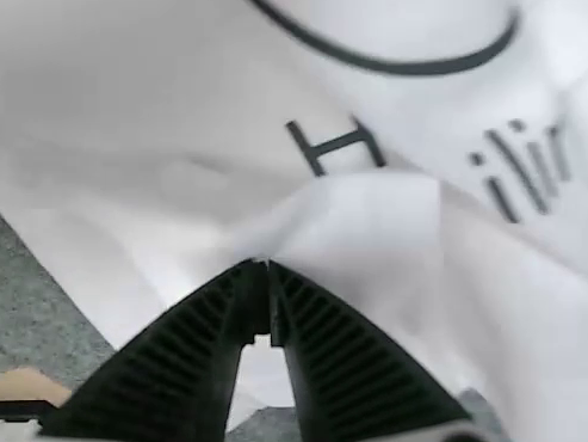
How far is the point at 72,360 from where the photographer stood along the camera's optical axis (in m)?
0.21

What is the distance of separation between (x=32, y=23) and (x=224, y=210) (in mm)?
62

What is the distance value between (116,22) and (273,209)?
0.06m

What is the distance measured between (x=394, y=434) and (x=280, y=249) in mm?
65

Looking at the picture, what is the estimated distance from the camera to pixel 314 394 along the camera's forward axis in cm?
9.1

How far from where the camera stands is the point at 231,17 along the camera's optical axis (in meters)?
0.12

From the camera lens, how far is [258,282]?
0.419ft

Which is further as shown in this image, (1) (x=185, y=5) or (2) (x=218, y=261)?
(2) (x=218, y=261)

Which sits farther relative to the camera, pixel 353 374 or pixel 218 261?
pixel 218 261

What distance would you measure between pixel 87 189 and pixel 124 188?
0.01m

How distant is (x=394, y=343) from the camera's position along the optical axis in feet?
0.33

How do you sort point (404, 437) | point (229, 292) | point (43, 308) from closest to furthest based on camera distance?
point (404, 437) → point (229, 292) → point (43, 308)

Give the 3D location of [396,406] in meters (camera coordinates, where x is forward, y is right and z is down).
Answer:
(0.088, 0.016, 0.030)

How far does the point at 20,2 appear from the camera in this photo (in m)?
0.12

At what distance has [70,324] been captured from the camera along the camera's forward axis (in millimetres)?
201

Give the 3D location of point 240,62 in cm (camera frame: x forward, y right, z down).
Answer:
(12.4, -1.2, -3.6)

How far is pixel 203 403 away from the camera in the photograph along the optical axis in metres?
0.09
